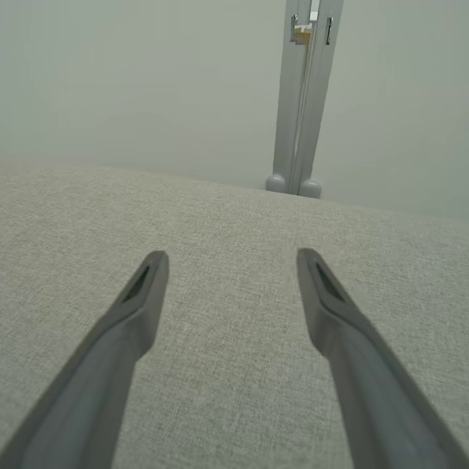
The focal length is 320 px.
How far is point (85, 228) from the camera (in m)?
0.28
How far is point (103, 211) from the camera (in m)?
0.30
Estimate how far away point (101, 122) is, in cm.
70.4
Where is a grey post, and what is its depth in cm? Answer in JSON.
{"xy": [301, 97], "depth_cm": 54.0}
